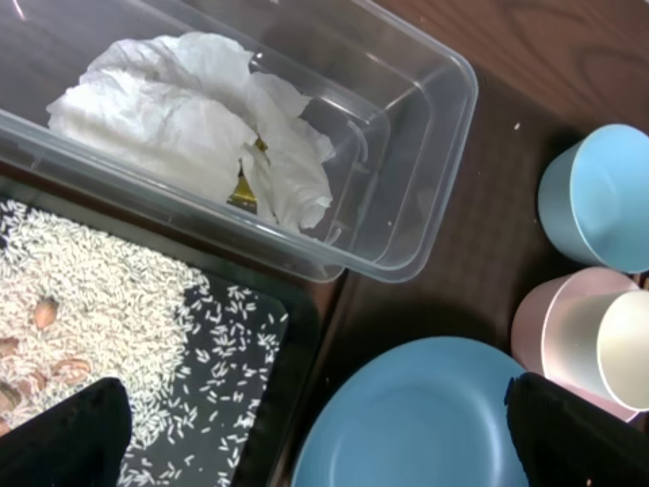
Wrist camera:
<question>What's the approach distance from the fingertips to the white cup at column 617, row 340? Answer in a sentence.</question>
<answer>Counting only the direction the gripper points, the white cup at column 617, row 340 is ahead of the jaw tips by 0.160 meters.</answer>
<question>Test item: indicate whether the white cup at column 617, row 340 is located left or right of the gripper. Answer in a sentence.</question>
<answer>The white cup at column 617, row 340 lies to the gripper's right.</answer>
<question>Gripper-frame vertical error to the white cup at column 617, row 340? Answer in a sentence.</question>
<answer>The up/down move of the end effector in its own frame that lines it up with the white cup at column 617, row 340 is 0.111 meters down.</answer>
